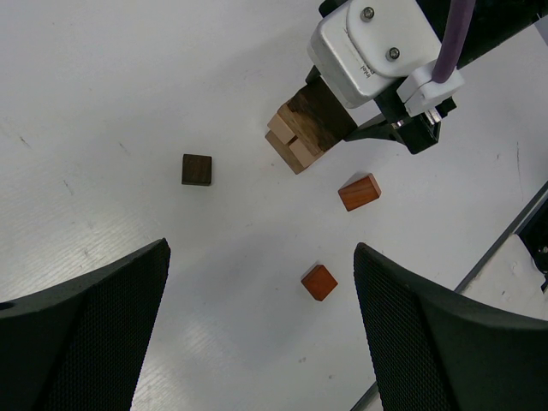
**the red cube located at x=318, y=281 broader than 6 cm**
No

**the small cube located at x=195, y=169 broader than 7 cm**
No

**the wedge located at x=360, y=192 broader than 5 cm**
No

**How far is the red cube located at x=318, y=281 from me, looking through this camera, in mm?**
377 mm

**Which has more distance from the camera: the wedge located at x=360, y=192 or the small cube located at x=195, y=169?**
The wedge

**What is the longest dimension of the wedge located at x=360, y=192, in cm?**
4.7 cm

